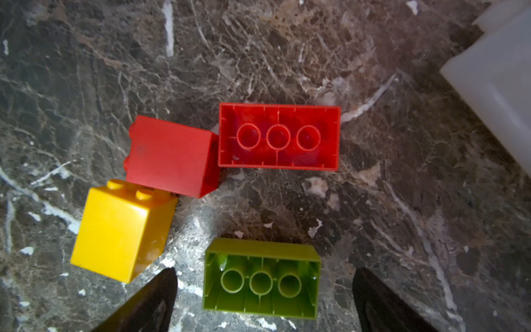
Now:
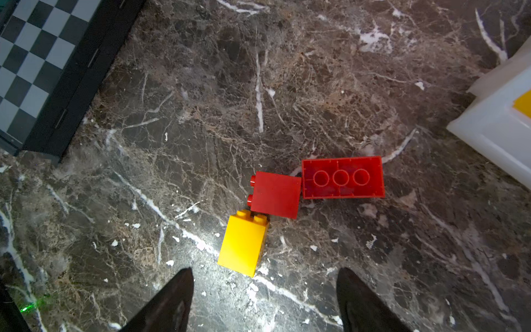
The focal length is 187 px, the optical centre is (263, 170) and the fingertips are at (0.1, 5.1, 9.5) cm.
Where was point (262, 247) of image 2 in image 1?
[144, 239]
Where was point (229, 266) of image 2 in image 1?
[91, 267]
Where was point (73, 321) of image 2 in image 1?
out of view
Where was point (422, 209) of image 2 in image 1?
[384, 189]
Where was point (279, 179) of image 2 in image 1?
[175, 133]
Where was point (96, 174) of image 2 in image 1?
out of view
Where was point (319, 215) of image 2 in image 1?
[250, 190]
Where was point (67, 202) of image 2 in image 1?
out of view
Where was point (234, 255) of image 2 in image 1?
[98, 251]
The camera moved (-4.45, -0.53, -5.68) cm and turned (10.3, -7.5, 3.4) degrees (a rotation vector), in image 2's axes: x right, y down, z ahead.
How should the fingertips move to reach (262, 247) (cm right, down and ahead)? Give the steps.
Match in image 1: (144, 239)
Lens distortion: small
Without the rotation = (144, 239) rotated by (-10.3, 7.5, -3.4) degrees = (173, 280)
Disparity in x = 173 - 262 = -89 px
Pixels from centre = 173 - 263 = -90 px
Depth = (focal length * move right - pixels from centre * move ahead) / disparity = (187 * (-4.45) - (-90) * (-5.68)) / (-89) = (-832.15 - 511.2) / (-89) = -1343.35 / (-89) = 15.1 cm
Right of the camera: about -0.1 cm
Down from the camera: about 5.8 cm
From the fingertips = (right, down, depth) - fingertips = (-0.1, 5.8, 15.1) - (0.1, 5.1, 9.5) = (-0.2, 0.7, 5.6) cm
Would closing now pinch that exact spot? no
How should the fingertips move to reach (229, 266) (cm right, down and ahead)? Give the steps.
Match in image 1: (91, 267)
Lens distortion: small
Without the rotation = (91, 267) rotated by (-10.3, 7.5, -3.4) degrees = (122, 311)
Disparity in x = 122 - 229 = -107 px
Pixels from centre = 122 - 263 = -141 px
Depth = (focal length * move right - pixels from centre * move ahead) / disparity = (187 * (-4.45) - (-141) * (-5.68)) / (-107) = (-832.15 - 800.88) / (-107) = -1633.03 / (-107) = 15.3 cm
Right of the camera: about -2.7 cm
Down from the camera: about 7.3 cm
From the fingertips = (right, down, depth) - fingertips = (-2.7, 7.3, 15.3) - (0.1, 5.1, 9.5) = (-2.8, 2.2, 5.8) cm
Would closing now pinch that exact spot? no
